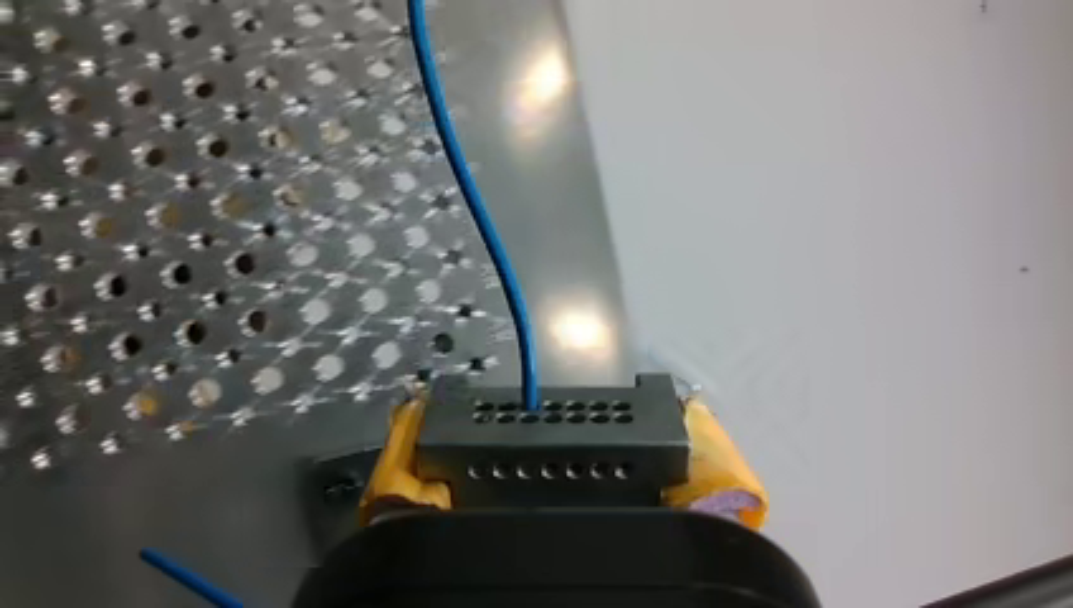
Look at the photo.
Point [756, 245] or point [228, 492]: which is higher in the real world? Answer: point [228, 492]
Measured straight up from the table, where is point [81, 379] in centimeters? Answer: 1.7 centimetres
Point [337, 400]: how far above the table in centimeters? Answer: 1.8 centimetres
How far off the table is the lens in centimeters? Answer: 28.8 centimetres
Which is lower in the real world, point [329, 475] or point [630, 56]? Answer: point [630, 56]
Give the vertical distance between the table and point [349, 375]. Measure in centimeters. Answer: 1.8 centimetres
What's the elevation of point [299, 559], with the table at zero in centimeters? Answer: 2.4 centimetres
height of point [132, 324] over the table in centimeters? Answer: 1.5 centimetres
